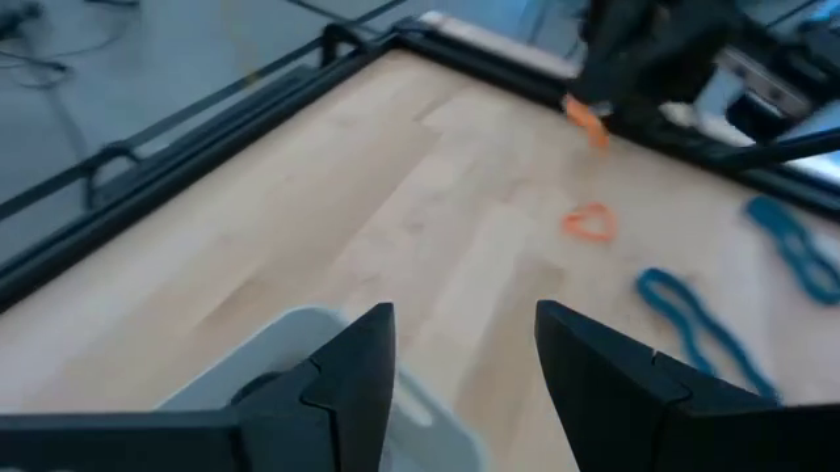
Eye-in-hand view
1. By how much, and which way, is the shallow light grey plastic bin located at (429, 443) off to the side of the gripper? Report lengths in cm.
0.7 cm left
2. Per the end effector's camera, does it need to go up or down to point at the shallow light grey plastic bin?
down
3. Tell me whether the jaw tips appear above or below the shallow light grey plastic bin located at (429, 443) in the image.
above
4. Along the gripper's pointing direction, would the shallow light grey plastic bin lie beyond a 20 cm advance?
no
